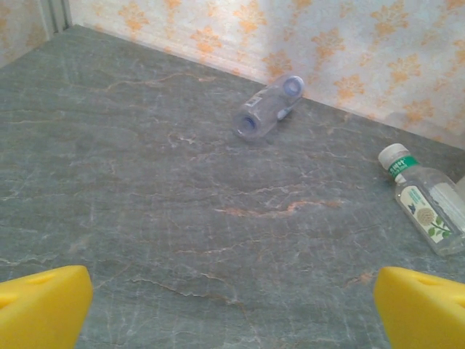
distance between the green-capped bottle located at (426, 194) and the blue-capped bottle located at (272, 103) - 23.8 cm.
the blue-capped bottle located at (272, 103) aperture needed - 5.5 cm.
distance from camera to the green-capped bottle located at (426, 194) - 36.8 cm.
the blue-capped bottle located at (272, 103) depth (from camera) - 41.5 cm.
